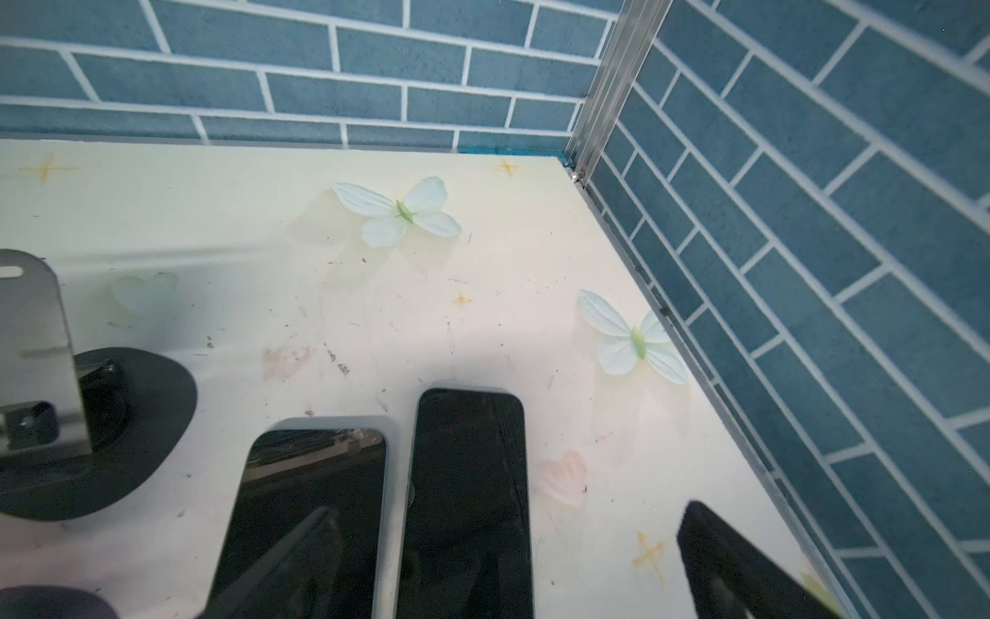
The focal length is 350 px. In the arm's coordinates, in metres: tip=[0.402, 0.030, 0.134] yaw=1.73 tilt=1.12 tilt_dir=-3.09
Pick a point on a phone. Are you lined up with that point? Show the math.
Phone: at (471, 498)
Spot straight below the gripper: (451, 559)
Offset right in the image ≈ 0.010 m
Offset up in the image ≈ 0.028 m
Image right, in the arm's axes = (cos(yaw), sin(yaw)) = (cos(1.73), sin(1.73)) = (-0.159, 0.987)
Image up, in the arm's axes = (-sin(yaw), cos(yaw)) = (-0.987, -0.159)
Move = offset right * image right + offset up * image up = 0.010 * (-0.159, 0.987) + 0.028 * (-0.987, -0.159) = (-0.029, 0.005) m
New position = tip + move = (0.402, 0.030) + (-0.029, 0.005) = (0.373, 0.035) m
Distance to move = sqrt((-0.029)^2 + 0.005^2) = 0.029 m
Lined up (within 0.02 m)? 0.029 >= 0.02, so no
